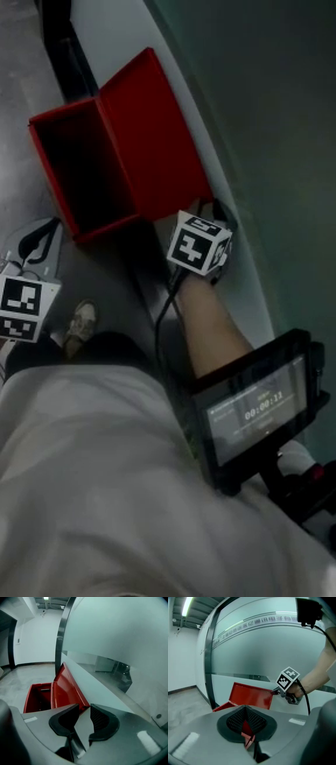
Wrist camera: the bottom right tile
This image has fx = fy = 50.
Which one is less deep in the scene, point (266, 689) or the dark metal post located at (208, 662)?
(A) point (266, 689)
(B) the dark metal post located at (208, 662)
A

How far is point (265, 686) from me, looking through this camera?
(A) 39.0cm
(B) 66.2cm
A

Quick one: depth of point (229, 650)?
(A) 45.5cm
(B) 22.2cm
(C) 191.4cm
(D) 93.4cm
A

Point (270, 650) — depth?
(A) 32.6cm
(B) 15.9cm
A

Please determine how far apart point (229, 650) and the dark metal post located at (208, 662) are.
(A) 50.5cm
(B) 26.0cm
A

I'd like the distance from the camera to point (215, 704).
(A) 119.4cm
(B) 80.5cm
B

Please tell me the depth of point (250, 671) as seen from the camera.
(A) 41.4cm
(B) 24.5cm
A

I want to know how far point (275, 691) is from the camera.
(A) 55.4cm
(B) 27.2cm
B

